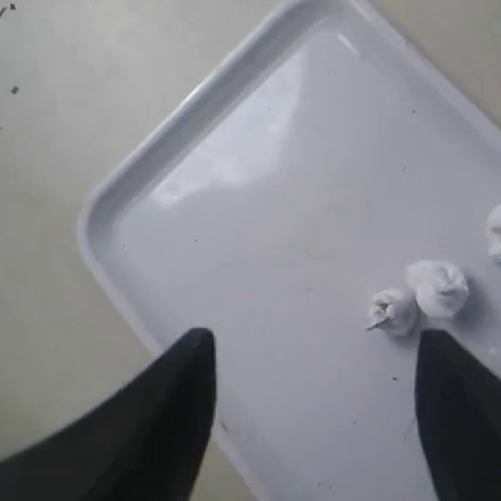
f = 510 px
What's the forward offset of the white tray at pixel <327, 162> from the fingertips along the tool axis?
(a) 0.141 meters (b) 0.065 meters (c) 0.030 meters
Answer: a
